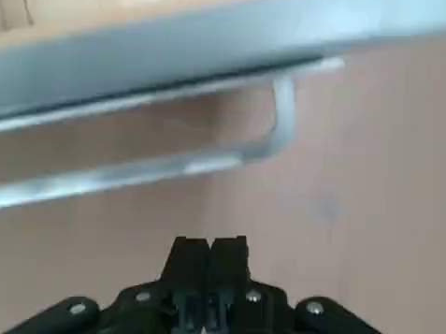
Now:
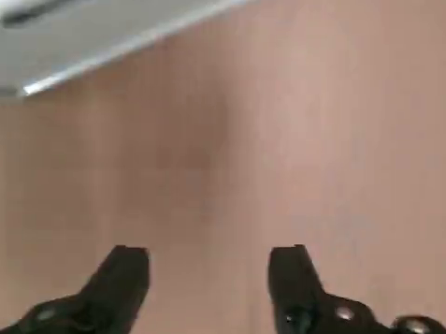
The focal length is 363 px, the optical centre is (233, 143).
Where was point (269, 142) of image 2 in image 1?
[267, 110]
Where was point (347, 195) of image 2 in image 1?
[333, 179]
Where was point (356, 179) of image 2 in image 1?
[345, 164]
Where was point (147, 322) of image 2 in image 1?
[104, 268]
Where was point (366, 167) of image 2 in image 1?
[358, 155]
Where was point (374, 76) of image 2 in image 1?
[386, 64]
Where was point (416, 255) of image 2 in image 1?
[387, 252]
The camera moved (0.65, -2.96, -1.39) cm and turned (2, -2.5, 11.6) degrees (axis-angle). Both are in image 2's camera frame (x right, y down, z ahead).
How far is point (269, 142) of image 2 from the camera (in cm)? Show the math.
Same point in image 1: (267, 110)
Lens distortion: small
Without the rotation = (267, 110) rotated by (-2, 2.5, -11.6) degrees = (277, 115)
Shift in y = 115 - 142 = -27 px
Pixels from centre = 115 - 143 = -28 px
Depth = (focal length × move down - pixels from centre × move ahead) / shift = (363 × (-2.96) - (-28) × (-1.39)) / (-27) = (-1074.48 - 38.92) / (-27) = -1113.4 / (-27) = 41.2 cm
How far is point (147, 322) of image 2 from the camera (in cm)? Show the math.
Same point in image 1: (104, 268)
Lens distortion: small
Without the rotation = (104, 268) rotated by (-2, 2.5, -11.6) degrees = (149, 303)
Shift in y = 303 - 322 = -19 px
Pixels from centre = 303 - 143 = 160 px
Depth = (focal length × move down - pixels from centre × move ahead) / shift = (363 × (-2.96) - 160 × (-1.39)) / (-19) = (-1074.48 - (-222.4)) / (-19) = -852.08 / (-19) = 44.8 cm
